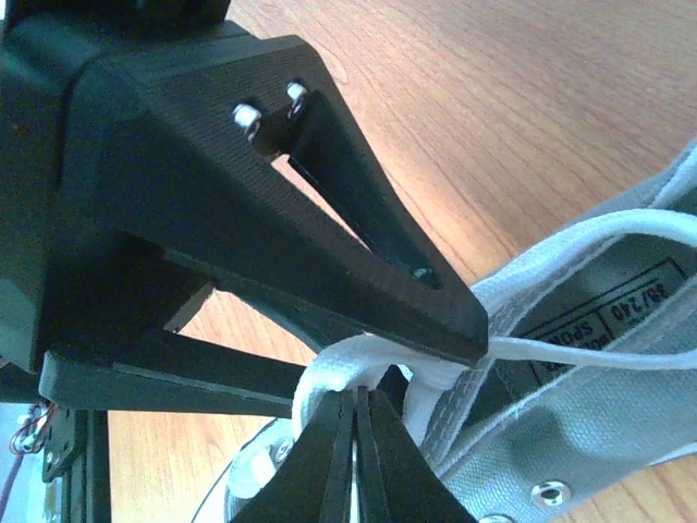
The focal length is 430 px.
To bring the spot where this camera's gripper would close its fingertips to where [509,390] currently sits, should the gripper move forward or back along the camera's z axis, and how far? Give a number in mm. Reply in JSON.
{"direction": "forward", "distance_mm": 31}

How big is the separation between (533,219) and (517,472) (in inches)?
3.88

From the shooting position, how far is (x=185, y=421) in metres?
0.279

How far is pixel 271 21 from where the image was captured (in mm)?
367

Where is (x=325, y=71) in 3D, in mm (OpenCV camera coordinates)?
(-6, -44, 98)

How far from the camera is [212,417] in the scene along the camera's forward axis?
261 mm

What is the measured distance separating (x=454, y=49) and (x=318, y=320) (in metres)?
0.174

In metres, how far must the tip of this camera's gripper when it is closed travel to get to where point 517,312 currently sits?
0.046

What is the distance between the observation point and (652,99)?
149 mm

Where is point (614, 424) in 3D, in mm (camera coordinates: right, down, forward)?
(55, 34, 88)

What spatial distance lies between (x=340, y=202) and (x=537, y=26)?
0.155m

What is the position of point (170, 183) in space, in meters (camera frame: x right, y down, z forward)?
(-0.023, -0.010, 0.054)

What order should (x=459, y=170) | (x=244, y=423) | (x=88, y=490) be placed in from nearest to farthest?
(x=459, y=170), (x=244, y=423), (x=88, y=490)

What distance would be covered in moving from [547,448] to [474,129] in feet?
0.473

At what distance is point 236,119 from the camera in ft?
0.222

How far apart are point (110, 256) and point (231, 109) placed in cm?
4.2

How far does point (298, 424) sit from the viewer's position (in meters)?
0.089

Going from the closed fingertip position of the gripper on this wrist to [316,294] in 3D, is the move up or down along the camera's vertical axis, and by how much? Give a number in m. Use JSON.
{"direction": "up", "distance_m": 0.028}

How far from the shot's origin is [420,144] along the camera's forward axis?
215mm

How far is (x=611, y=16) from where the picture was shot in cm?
16.7

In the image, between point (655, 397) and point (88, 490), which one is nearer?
point (655, 397)

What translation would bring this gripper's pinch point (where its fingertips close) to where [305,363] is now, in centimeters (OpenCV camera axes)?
(-2.4, 2.0, 12.8)

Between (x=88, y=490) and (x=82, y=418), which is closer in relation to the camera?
(x=88, y=490)

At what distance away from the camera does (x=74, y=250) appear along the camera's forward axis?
70 mm

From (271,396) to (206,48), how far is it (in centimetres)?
6.8

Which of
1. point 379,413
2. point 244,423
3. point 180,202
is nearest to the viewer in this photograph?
point 180,202

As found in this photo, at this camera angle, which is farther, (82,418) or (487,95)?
(82,418)
